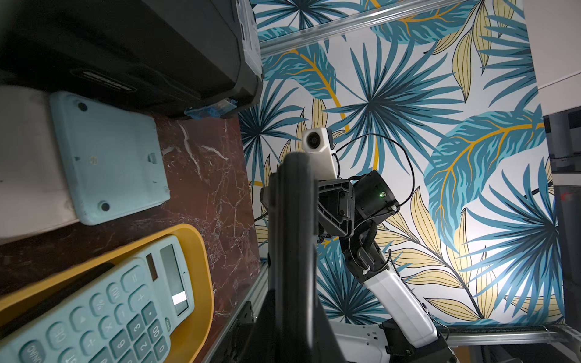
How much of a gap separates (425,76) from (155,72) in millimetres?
780

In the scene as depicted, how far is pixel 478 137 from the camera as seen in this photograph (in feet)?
2.129

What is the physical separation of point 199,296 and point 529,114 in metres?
0.991

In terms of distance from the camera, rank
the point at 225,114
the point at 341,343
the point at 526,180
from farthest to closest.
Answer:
the point at 526,180 → the point at 341,343 → the point at 225,114

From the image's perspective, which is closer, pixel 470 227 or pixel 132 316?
pixel 132 316

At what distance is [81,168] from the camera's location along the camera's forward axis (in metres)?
0.190

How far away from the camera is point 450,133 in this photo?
0.663m

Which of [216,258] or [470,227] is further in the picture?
[470,227]

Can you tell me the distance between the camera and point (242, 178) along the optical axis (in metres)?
0.676

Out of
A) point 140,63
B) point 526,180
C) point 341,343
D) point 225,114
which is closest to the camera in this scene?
point 140,63

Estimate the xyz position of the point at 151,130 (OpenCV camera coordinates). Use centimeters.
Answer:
(-18.8, -6.5, 27.6)

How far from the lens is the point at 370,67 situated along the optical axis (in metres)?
0.706

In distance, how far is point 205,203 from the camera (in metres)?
0.454

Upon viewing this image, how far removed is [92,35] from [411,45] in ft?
2.726

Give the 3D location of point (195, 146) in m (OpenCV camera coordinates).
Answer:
(-0.208, -0.073, 0.450)

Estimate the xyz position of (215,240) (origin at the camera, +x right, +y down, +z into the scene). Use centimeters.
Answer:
(-17.3, 12.7, 47.0)

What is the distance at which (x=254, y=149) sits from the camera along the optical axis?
78.4 cm

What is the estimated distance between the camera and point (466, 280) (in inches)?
26.40

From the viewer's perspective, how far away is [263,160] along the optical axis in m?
0.780

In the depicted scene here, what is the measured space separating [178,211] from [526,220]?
971mm

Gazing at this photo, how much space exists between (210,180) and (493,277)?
0.909 meters

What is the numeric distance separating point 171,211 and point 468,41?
95.0 centimetres

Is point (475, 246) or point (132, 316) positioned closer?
point (132, 316)
